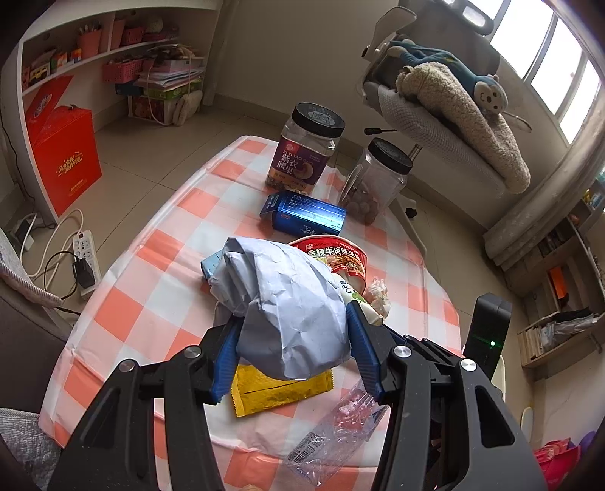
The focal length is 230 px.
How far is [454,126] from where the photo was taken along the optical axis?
414 millimetres

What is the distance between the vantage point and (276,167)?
1.353 ft

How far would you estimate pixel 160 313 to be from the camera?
0.250 metres

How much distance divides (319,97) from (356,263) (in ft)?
3.580

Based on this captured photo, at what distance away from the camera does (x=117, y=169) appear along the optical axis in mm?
675

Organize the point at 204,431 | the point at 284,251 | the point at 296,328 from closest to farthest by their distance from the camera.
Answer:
1. the point at 204,431
2. the point at 296,328
3. the point at 284,251

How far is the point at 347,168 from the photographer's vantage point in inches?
45.57

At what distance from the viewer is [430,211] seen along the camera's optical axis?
48.30 inches

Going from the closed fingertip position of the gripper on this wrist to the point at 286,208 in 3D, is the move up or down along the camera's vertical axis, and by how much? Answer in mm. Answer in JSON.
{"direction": "up", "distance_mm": 102}

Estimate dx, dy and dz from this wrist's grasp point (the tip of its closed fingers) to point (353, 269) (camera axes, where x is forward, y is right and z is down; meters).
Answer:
(0.186, 0.077, -0.009)

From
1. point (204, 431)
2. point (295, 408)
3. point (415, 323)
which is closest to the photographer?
point (204, 431)

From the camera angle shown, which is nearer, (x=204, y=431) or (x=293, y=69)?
(x=204, y=431)

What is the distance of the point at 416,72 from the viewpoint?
0.340 metres

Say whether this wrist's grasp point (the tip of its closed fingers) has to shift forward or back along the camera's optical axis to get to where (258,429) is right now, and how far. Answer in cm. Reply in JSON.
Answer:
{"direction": "forward", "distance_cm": 7.6}

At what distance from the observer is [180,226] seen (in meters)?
0.332

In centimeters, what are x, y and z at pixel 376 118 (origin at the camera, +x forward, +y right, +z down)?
(105.4, 42.0, -71.0)

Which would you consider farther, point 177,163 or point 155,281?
point 177,163

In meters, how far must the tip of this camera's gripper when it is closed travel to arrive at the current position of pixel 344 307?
0.030

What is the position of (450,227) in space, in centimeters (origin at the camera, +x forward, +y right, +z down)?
(122.5, 95.7, -14.5)

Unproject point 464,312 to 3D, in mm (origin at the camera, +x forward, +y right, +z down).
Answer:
(840, 764, 285)

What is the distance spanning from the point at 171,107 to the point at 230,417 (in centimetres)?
122.8

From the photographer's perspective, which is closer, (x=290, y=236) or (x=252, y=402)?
(x=252, y=402)

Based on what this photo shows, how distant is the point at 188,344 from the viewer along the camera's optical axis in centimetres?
24.3

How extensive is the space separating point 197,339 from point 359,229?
14.09 inches

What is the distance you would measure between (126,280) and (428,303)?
1.706ft

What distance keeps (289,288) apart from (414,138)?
0.491 m

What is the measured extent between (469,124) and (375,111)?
78.7cm
